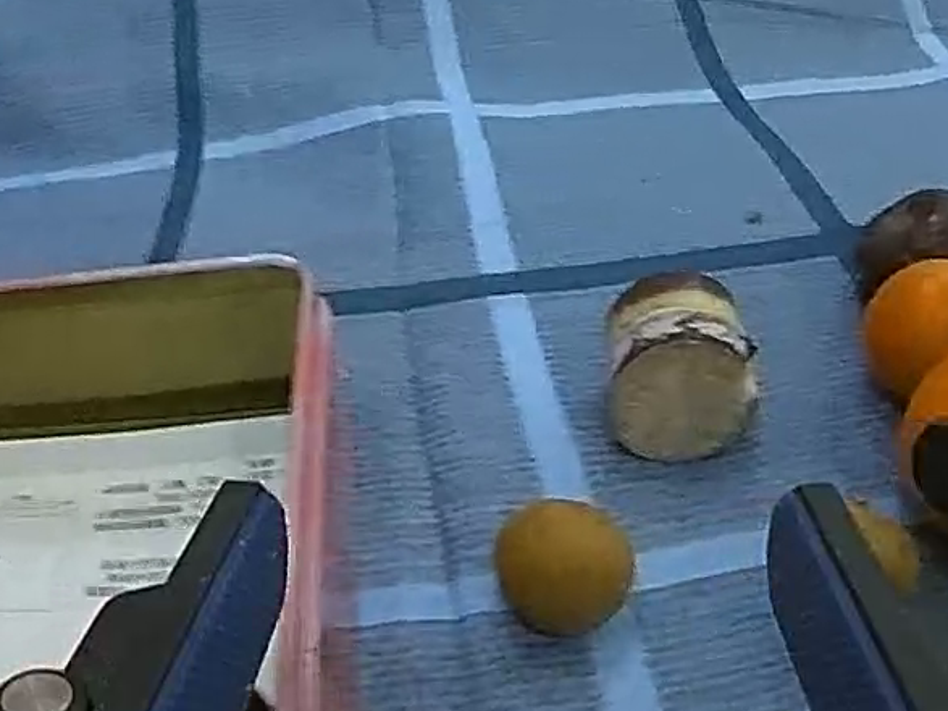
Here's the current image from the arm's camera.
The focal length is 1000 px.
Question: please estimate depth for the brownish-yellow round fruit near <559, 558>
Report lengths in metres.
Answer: 0.177 m

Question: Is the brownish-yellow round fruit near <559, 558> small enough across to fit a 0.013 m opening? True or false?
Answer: False

